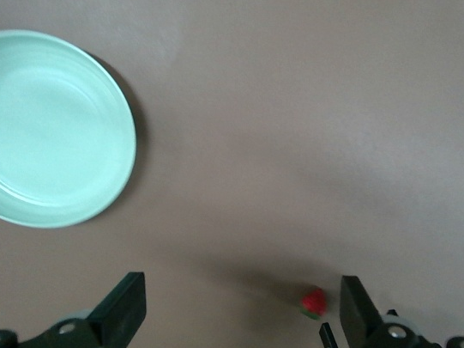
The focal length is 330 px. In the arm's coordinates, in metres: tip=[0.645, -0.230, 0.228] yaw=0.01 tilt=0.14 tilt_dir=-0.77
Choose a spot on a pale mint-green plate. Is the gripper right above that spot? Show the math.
Pale mint-green plate: pixel (62, 134)
Where the gripper would land: (235, 184)
Error right in the picture ≈ -0.183 m
Error up in the picture ≈ 0.066 m
Picture right, in the arm's axes = (cos(yaw), sin(yaw)) = (cos(0.01), sin(0.01)) = (1.000, 0.010)
Picture up, in the arm's axes = (-sin(yaw), cos(yaw)) = (-0.010, 1.000)
Move = error right * picture right + error up * picture up = -0.183 * (1.000, 0.010) + 0.066 * (-0.010, 1.000) = (-0.184, 0.064) m
Target = tip + move = (0.645, -0.230) + (-0.184, 0.064) = (0.461, -0.166) m
Length of the move = sqrt((-0.184)^2 + 0.064^2) = 0.195 m
Lined up (within 0.02 m)? 0.195 >= 0.02, so no
